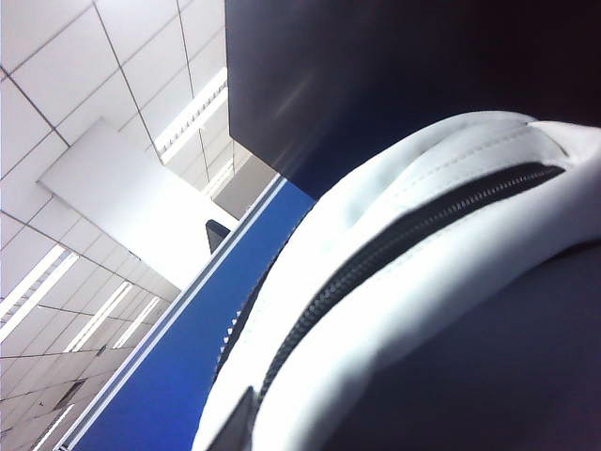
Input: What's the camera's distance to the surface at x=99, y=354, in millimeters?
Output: 4664
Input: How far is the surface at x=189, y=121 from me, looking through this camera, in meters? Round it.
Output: 3.33
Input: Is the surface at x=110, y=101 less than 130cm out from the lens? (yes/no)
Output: No
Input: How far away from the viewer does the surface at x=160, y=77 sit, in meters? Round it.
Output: 2.70
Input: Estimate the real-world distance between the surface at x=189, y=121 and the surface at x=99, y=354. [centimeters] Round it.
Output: 291
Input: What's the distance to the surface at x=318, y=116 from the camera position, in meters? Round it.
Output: 0.36
